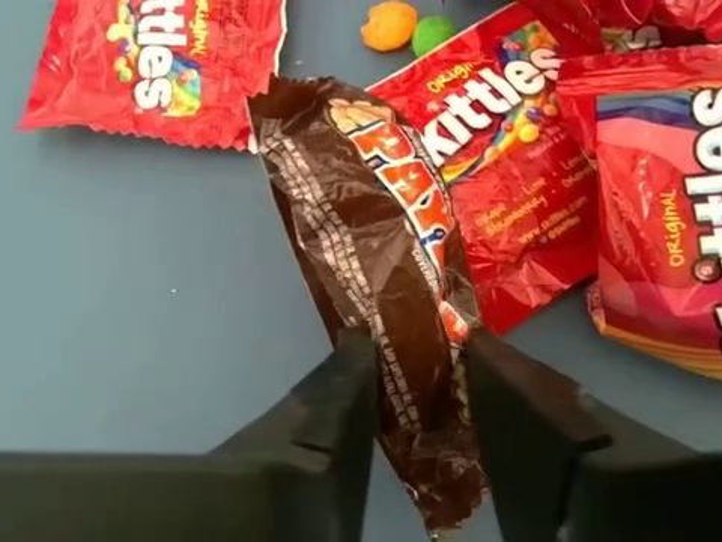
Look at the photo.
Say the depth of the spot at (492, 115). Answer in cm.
Seen from the camera, the spot at (492, 115) lies at a depth of 12.2 cm.
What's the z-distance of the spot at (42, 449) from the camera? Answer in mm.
The spot at (42, 449) lies at roughly 124 mm from the camera.
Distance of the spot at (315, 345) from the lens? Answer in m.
The camera sees the spot at (315, 345) at a depth of 0.123 m.
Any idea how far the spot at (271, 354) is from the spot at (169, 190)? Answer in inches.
The segment joining the spot at (271, 354) and the spot at (169, 190) has a length of 2.2 in.
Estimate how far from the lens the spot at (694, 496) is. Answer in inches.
Relative to the camera, the spot at (694, 496) sits at a depth of 1.5 in.
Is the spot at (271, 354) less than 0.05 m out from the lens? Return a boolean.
false
